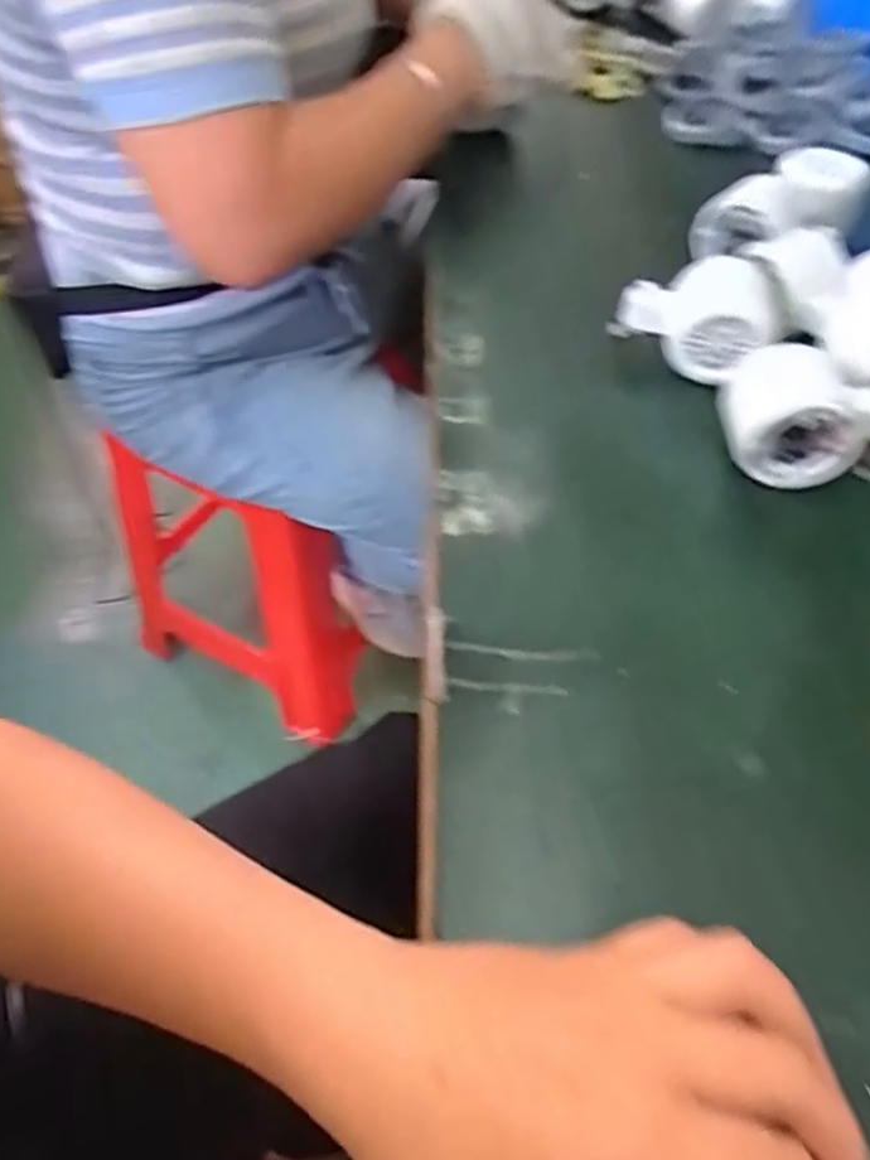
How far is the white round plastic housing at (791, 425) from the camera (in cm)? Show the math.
Edge pixels: (761, 348), (817, 487)
Actual span ≈ 8.0 cm
Span in the image = √((817 − 761)² + (487 − 348)²) = 150 px
Focal length ≈ 790 px
Depth = focal length × actual span ÷ span in the image = 790 × 8.0 ÷ 150 = 42.1 cm
